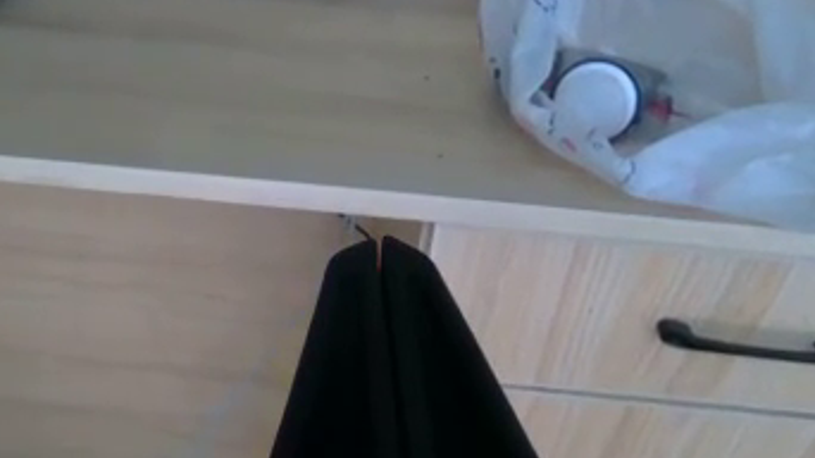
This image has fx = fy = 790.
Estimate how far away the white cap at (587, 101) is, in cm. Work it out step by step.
Real size ~ 5.7 cm
Opposite edges: (554, 101), (639, 101)
Apparent size = 639 - 554 = 85 px
Depth = focal length * real size / apparent size = 790 * 5.7 / 85 = 53.0 cm
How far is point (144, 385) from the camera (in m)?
1.26
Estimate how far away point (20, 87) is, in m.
0.55
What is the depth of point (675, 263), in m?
0.51
